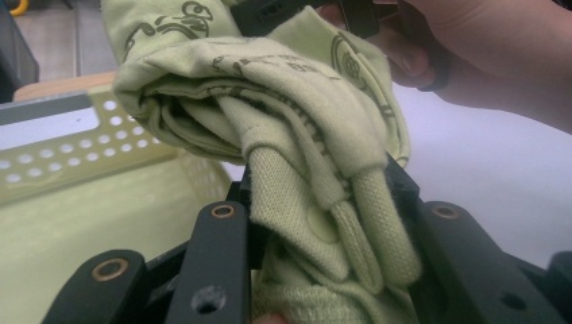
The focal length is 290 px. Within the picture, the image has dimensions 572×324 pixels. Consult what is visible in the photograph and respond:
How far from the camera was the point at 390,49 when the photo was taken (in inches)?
7.40

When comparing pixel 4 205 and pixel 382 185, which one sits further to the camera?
pixel 4 205

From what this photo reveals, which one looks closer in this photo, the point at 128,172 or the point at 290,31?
the point at 290,31

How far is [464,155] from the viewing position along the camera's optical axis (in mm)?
344

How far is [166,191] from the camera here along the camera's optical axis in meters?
0.276

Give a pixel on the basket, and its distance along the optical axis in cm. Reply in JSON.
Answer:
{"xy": [87, 162], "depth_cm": 27.4}

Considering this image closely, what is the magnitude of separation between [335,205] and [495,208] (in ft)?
0.933

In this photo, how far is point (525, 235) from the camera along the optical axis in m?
0.263

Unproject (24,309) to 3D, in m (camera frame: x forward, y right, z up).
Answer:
(0.197, -0.176, -0.100)

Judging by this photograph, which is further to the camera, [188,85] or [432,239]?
[188,85]

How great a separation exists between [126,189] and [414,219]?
27.1 cm

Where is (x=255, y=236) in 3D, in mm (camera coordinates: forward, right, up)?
(80, -8, -20)

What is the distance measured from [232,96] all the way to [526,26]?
0.145 metres

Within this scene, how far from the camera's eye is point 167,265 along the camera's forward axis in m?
0.068

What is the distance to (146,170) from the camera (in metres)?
0.294

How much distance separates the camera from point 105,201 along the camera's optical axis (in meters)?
0.263

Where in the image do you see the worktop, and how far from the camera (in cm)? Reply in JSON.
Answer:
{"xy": [487, 162], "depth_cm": 33.7}

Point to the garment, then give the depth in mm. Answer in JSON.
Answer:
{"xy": [283, 122], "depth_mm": 89}

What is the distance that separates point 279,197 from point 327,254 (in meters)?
0.019

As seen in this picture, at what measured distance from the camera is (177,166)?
29.9 cm
